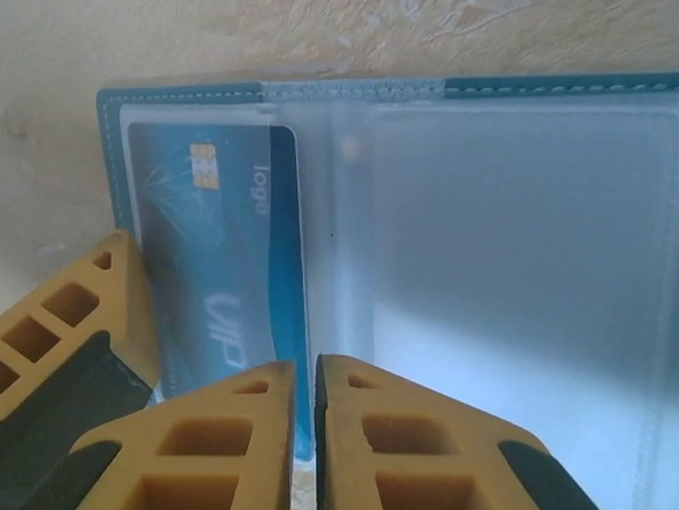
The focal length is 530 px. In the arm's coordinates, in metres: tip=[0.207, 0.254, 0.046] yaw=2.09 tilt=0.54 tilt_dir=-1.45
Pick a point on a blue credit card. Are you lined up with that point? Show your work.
Blue credit card: at (223, 263)
Where the gripper would land: (384, 301)
Gap right in the image ≈ -0.044 m
Gap up in the image ≈ 0.002 m
Image right, in the arm's axes = (cos(yaw), sin(yaw)) = (cos(2.09), sin(2.09)) = (-0.496, 0.868)
Image up, in the arm's axes = (-sin(yaw), cos(yaw)) = (-0.868, -0.496)
Move = gap right × image right + gap up × image up = -0.044 × (-0.496, 0.868) + 0.002 × (-0.868, -0.496) = (0.020, -0.039) m
New position = tip + move = (0.207, 0.254) + (0.020, -0.039) = (0.227, 0.215) m
Distance to move = √(0.020² + (-0.039)²) = 0.044 m
Lined up (within 0.02 m)? 0.044 ≥ 0.02, so no
